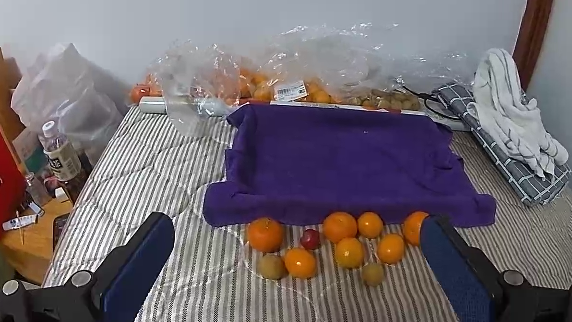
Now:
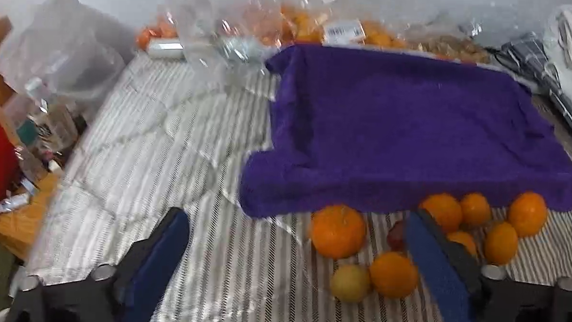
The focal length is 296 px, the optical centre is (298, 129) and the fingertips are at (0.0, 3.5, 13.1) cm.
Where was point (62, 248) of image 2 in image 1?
[77, 256]
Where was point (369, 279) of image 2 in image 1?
[283, 265]
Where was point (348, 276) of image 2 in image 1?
[268, 260]
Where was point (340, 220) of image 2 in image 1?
[265, 226]
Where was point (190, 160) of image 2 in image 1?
[171, 189]
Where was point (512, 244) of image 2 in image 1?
[400, 250]
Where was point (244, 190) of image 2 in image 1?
[206, 208]
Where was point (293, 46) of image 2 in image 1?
[247, 105]
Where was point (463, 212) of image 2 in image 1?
[358, 226]
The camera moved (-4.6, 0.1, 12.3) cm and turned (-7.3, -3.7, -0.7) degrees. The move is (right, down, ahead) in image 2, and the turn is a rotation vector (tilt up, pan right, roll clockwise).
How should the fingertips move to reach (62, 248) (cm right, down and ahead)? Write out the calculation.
In image 1: (77, 256)
Lens distortion: too large to triangulate
Depth ≈ 17.8 cm
Right of the camera ≈ -20.3 cm
Down from the camera ≈ 10.1 cm
Offset = (right, down, depth) - fingertips = (-20.3, 10.1, 17.8) - (0.0, 3.5, 13.1) = (-20.3, 6.6, 4.7) cm
Would closing now pinch that exact spot? no
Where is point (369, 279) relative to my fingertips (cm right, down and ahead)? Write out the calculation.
In image 1: (283, 265)
Lens distortion: too large to triangulate
Depth ≈ 17.5 cm
Right of the camera ≈ 4.8 cm
Down from the camera ≈ 10.0 cm
Offset = (right, down, depth) - fingertips = (4.8, 10.0, 17.5) - (0.0, 3.5, 13.1) = (4.8, 6.5, 4.4) cm
Would closing now pinch that exact spot? no
